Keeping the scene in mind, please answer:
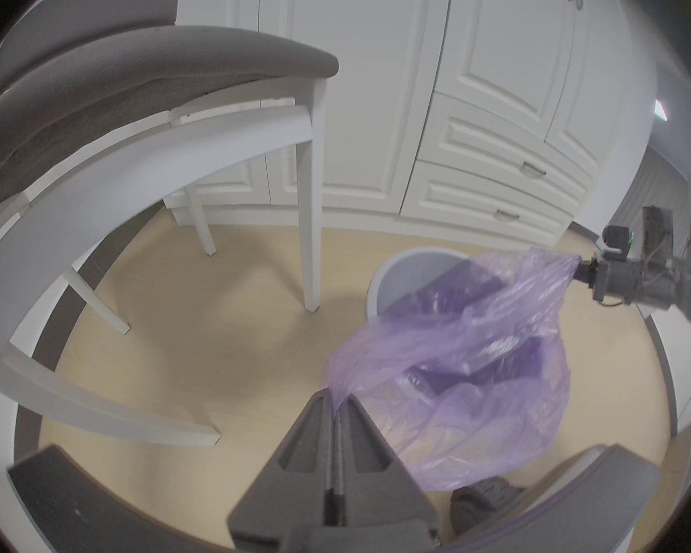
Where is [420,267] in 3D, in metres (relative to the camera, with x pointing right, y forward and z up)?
(0.103, 0.276, 0.013)

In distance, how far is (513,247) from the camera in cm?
72.8

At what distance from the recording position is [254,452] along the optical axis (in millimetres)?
249

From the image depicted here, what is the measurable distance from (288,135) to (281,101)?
1.204 ft

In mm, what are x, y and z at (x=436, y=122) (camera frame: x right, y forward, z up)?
(231, 422, 385)

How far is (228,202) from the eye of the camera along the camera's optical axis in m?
0.57

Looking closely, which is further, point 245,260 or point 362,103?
point 245,260

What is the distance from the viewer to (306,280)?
0.38 metres

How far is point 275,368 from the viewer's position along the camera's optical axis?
1.170 feet

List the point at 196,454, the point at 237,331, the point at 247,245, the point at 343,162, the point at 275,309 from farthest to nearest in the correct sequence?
the point at 247,245
the point at 343,162
the point at 275,309
the point at 237,331
the point at 196,454

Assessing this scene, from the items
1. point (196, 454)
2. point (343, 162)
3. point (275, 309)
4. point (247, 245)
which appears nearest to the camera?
point (196, 454)

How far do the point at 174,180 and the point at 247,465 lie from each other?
0.40 meters

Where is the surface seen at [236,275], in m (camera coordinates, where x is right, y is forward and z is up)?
(-0.288, 0.501, 0.004)

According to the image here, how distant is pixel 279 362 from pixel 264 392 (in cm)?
6.5

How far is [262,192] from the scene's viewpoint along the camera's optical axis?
564mm

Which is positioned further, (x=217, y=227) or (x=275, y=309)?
(x=217, y=227)

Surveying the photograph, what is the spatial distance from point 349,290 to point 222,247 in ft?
1.36

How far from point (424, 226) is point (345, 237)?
278 mm

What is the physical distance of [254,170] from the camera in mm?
511

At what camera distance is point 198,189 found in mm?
529

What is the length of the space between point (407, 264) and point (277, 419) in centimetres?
33.0

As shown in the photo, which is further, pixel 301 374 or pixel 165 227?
pixel 165 227

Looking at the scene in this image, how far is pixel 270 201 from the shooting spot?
0.59 meters
